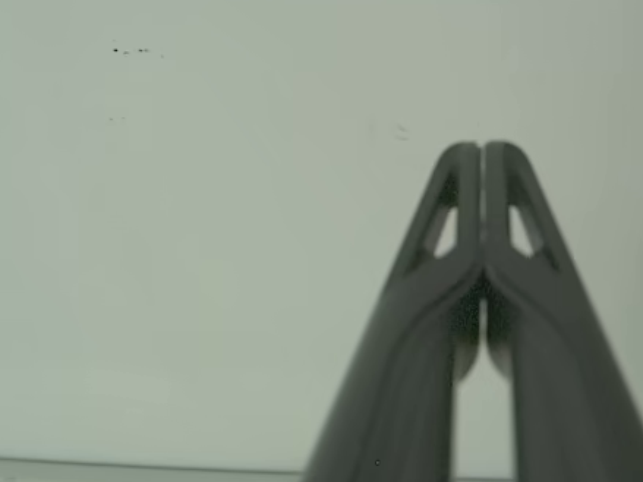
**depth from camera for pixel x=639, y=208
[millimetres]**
698

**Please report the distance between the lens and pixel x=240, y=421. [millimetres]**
1063

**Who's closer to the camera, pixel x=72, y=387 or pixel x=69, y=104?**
pixel x=69, y=104

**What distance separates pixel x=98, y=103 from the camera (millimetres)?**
735

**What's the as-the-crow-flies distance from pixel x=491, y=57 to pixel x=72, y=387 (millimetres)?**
751

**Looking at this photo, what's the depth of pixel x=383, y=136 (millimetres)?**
698

